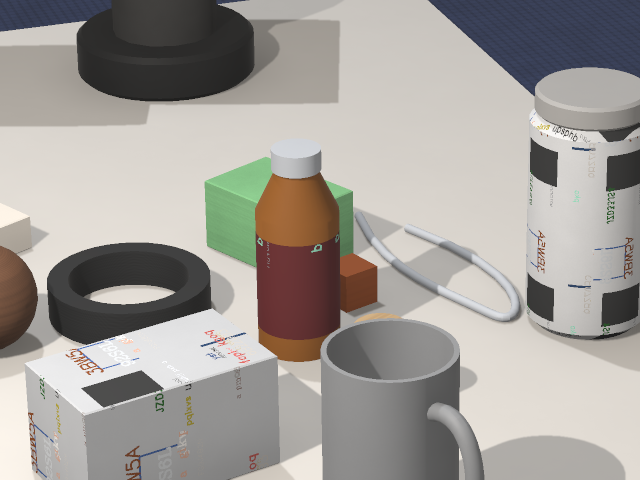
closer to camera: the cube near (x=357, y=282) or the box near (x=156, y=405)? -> the box
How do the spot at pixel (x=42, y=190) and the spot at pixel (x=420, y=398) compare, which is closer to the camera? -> the spot at pixel (x=420, y=398)
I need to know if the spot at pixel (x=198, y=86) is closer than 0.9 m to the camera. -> no
